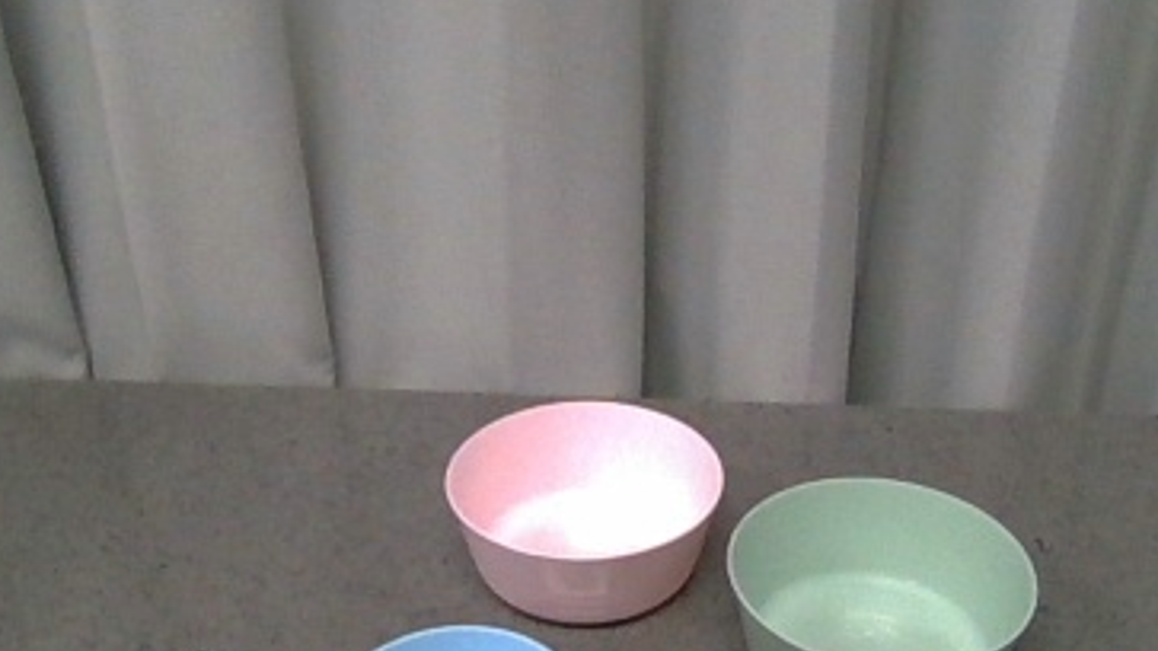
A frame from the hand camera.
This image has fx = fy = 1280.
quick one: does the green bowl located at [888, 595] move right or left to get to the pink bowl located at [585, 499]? left
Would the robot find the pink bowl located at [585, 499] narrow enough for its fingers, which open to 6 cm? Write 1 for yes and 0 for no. 0
